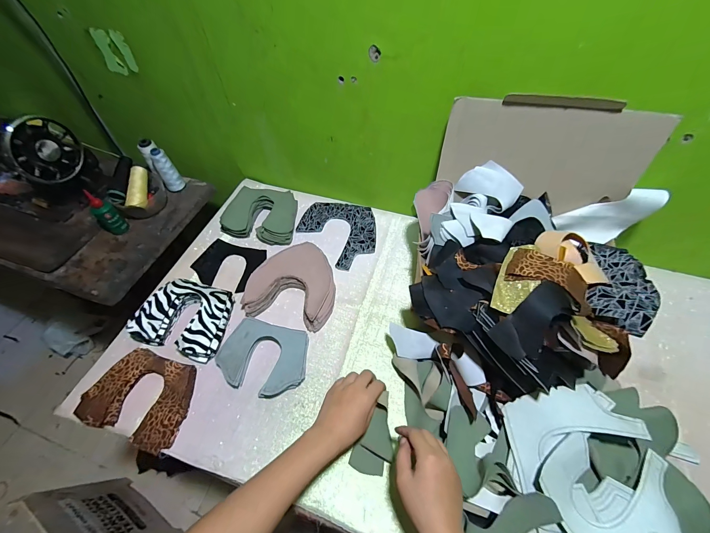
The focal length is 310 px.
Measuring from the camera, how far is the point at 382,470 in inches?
17.89

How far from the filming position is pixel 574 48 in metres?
0.442

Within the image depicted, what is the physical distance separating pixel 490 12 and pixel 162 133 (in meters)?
0.759

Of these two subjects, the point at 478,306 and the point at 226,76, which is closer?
the point at 478,306

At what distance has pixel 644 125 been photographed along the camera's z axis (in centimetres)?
44.3

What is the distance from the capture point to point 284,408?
0.512 m

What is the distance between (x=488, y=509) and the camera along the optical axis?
409 millimetres

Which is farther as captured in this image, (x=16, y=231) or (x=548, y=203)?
(x=16, y=231)

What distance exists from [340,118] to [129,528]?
117.8 cm

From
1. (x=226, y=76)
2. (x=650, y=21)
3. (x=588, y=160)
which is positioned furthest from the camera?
(x=226, y=76)

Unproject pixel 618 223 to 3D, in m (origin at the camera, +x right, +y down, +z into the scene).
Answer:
(0.458, -0.075, 0.532)

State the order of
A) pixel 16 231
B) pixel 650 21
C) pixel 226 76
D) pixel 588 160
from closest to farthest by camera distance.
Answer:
1. pixel 650 21
2. pixel 588 160
3. pixel 226 76
4. pixel 16 231

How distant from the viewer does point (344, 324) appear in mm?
592

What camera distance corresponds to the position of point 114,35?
607 mm

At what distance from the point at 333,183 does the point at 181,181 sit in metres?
0.407

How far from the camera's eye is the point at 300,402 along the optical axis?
51.3 centimetres

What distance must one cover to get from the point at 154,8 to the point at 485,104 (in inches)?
24.15

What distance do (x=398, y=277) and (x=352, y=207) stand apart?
8.55 inches

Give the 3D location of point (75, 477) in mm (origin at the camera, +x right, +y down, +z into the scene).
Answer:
(-961, 725, 1053)

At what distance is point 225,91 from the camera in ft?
2.102

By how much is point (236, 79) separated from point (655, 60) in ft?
2.227

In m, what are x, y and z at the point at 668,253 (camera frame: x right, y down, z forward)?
(0.609, -0.025, 0.595)
